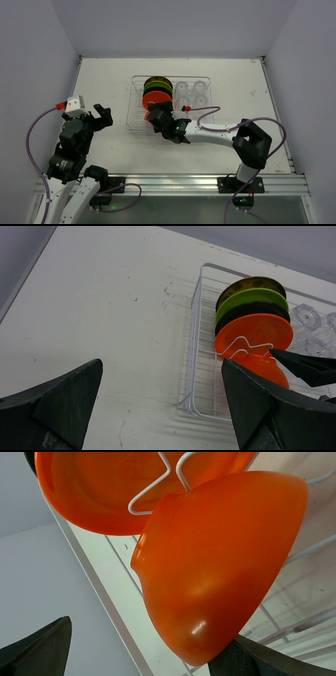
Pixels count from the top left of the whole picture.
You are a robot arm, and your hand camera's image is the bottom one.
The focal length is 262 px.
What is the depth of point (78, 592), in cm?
69.8
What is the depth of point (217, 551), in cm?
9.7
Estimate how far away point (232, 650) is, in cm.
11.1
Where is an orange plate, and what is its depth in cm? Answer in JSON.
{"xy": [119, 470], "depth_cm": 16.5}
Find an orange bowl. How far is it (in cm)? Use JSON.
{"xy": [225, 563], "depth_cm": 9.4}
